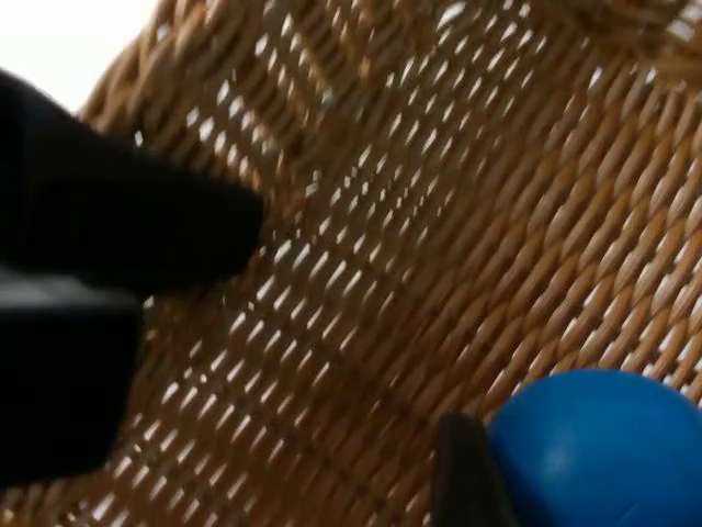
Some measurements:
* **the spot at column 493, row 466 to the blue ball near column 598, row 450 dist:** 18 mm.
* **distance from camera to the blue ball near column 598, row 450:** 102 mm.
* **the spot at column 40, row 302 distance to camera:** 67 mm.
* **the spot at column 479, row 469 camera depth:** 95 mm.
* **distance camera to the spot at column 606, row 458:** 102 mm.
* **spatial distance the spot at column 479, row 469 to the spot at column 40, row 302:** 61 mm.
